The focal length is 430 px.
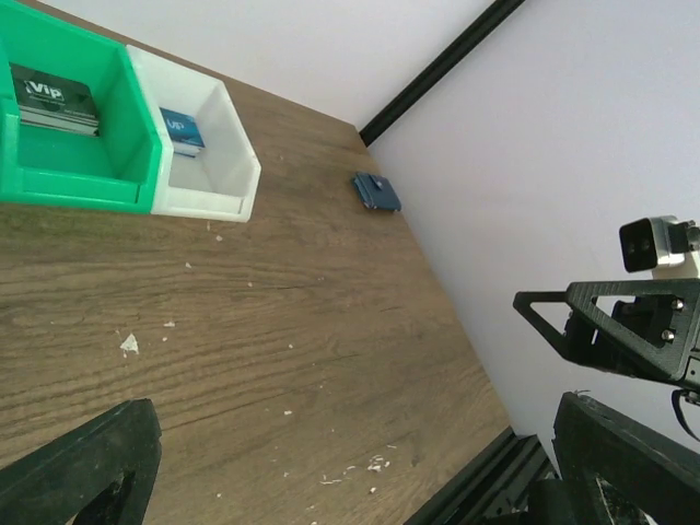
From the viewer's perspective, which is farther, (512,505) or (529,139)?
(529,139)

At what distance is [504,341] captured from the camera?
0.831 meters

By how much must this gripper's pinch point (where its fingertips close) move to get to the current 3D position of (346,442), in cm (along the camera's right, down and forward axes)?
(-1.0, 16.1, 38.1)

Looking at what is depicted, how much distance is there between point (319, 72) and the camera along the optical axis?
798mm

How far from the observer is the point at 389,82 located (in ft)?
2.972

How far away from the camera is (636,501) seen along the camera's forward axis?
0.071 metres

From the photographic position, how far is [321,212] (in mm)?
687

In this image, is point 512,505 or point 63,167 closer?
point 63,167

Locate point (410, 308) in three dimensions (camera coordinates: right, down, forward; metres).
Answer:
(0.095, 0.072, 0.723)

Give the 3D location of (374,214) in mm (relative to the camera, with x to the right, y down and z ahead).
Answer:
(38, -98, 816)

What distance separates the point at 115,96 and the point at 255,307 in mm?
265

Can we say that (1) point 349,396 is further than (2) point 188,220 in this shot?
Yes

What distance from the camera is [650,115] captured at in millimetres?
689

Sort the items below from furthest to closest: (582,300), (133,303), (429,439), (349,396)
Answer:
(429,439) > (349,396) > (133,303) > (582,300)

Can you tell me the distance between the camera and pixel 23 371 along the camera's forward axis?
11.87 inches

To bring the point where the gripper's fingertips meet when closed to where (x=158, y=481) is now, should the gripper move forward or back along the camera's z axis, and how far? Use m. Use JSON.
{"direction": "forward", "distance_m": 0.229}

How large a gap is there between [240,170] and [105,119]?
0.481 ft

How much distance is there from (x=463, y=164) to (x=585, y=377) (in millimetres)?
466

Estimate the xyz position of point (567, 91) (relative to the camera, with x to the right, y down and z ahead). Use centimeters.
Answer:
(38.4, -31.6, 76.6)

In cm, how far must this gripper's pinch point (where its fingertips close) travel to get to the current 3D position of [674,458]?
5.7

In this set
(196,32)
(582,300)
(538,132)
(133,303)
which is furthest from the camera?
(538,132)

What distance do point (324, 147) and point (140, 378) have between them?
578 millimetres

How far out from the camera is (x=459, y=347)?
77.5 cm

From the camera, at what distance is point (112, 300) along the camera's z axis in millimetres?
374

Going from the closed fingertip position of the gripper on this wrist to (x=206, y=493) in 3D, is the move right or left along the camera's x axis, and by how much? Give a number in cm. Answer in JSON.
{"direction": "left", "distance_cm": 12.1}

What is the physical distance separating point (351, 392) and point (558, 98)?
25.38 inches

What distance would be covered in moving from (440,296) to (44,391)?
65.1 cm
